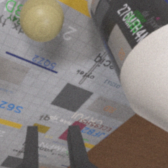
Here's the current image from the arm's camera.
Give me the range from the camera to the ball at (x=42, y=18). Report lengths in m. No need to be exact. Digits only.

0.19

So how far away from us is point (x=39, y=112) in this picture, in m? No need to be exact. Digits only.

0.34

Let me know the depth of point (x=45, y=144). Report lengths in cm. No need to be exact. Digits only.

40

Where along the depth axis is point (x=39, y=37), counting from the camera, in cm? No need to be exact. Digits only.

21

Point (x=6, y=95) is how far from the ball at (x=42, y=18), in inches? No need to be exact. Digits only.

6

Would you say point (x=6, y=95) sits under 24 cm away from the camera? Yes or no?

No

